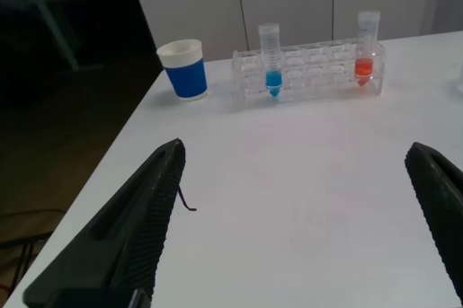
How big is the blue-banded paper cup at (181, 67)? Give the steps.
Physical size ≈ 10.8 cm
Opposite edges: (177, 40), (186, 100)
Size in pixels = √((186 - 177)² + (100 - 40)²) = 61 px
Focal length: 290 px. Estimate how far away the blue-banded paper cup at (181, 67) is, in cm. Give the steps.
Depth = focal length · physical size / size in pixels = 290 · 10.8 / 61 = 51.3 cm
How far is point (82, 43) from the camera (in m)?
3.119
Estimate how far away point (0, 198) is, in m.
1.638
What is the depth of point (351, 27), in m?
1.261
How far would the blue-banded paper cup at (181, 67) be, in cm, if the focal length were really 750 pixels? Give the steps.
Depth = focal length · physical size / size in pixels = 750 · 10.8 / 61 = 132.8 cm
